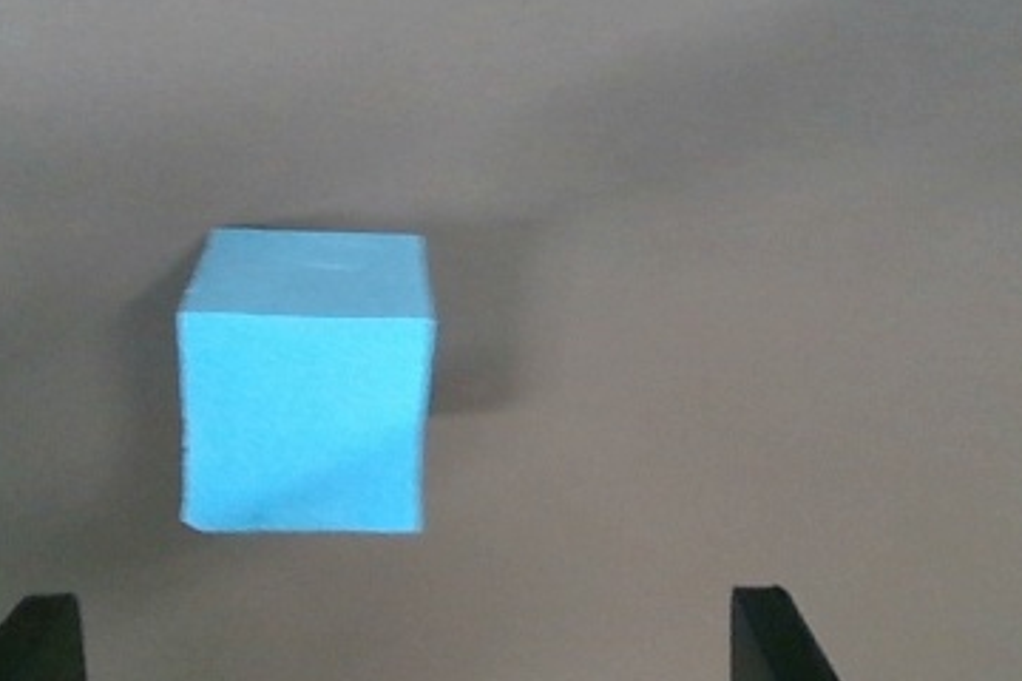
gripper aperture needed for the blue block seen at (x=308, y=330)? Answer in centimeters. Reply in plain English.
Roughly 5.7 centimetres.

